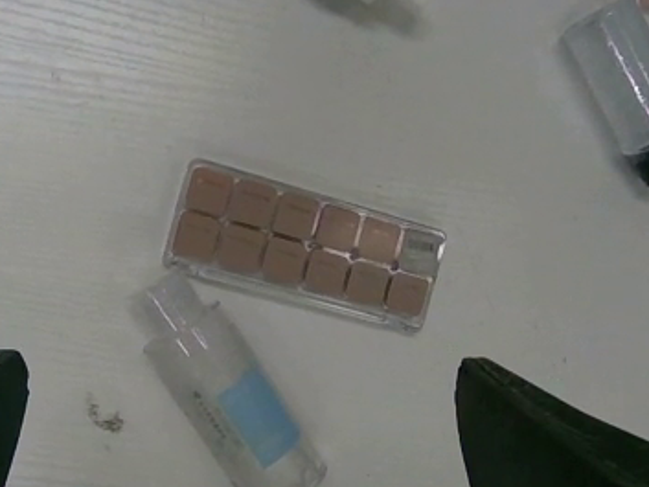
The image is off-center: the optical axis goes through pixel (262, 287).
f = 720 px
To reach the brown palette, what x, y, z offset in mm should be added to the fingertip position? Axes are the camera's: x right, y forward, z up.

-2, 178, 42

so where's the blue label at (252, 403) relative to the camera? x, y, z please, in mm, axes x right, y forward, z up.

-4, 305, -49

